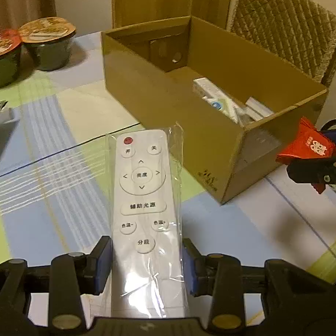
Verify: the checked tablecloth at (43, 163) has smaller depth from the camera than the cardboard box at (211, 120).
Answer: No.
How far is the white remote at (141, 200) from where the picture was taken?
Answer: Approx. 6.5 inches.
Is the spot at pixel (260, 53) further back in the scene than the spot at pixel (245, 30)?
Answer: No.
